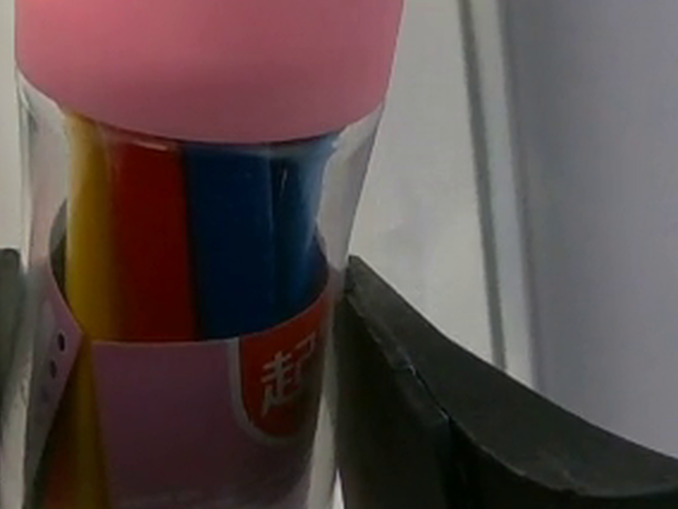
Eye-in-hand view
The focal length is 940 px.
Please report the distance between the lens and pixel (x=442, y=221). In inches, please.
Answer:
Estimated at 12.2 in.
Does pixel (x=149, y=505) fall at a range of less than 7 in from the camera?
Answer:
yep
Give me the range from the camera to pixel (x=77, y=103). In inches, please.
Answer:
4.2 in from the camera.
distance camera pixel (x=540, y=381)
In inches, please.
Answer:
Looks like 13.6 in.
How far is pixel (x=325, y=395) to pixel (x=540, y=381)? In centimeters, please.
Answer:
It comes to 22.3 cm.
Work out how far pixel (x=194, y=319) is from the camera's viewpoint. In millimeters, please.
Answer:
It's 115 mm away.
